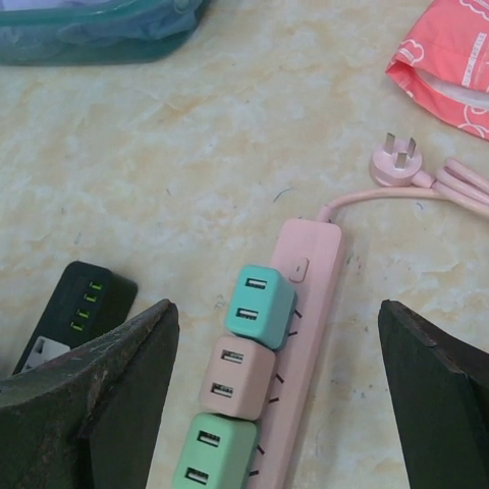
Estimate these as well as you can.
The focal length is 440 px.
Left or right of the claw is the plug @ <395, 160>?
right
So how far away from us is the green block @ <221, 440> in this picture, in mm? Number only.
220
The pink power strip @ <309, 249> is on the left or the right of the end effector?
right
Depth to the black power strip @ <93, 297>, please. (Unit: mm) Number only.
331
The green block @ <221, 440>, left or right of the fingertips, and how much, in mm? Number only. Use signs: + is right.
-32
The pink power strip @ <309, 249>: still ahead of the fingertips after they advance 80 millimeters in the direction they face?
yes
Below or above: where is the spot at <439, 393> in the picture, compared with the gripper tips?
below
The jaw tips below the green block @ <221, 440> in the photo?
no
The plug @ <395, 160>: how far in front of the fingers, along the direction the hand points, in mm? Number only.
172
